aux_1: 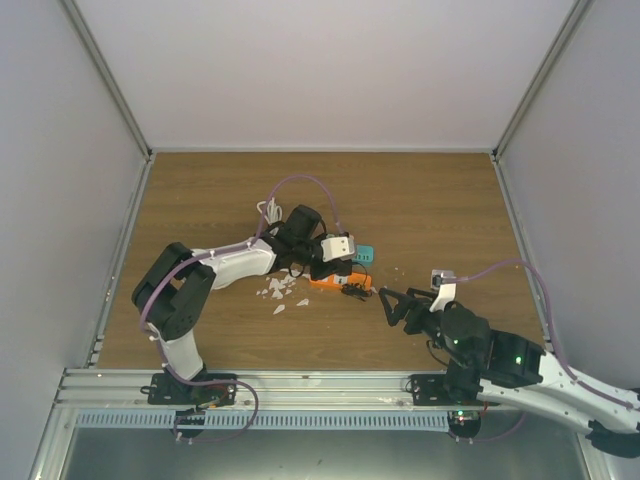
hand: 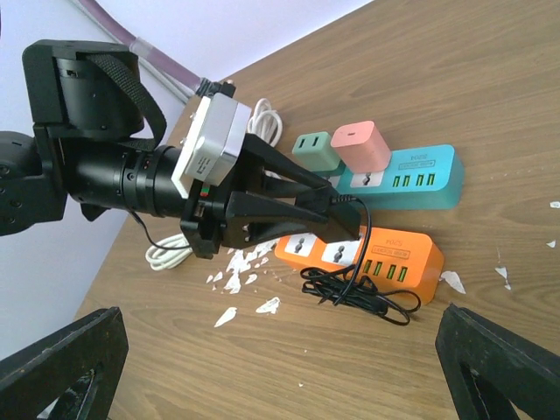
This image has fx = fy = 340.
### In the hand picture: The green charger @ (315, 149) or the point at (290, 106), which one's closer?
the green charger @ (315, 149)

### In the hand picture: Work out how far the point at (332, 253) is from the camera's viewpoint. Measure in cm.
31.4 centimeters

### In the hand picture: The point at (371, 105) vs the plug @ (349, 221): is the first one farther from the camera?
yes

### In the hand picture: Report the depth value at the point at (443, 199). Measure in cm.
29.0 centimeters

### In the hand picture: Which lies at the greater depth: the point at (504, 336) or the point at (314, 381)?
the point at (314, 381)

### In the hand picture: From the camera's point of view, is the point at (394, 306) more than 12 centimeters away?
yes

